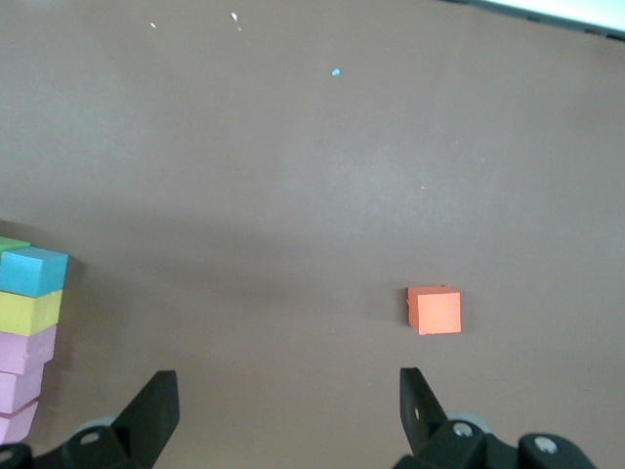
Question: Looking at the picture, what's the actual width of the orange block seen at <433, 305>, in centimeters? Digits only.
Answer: 7.2

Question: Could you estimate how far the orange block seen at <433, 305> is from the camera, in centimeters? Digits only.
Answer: 53.8

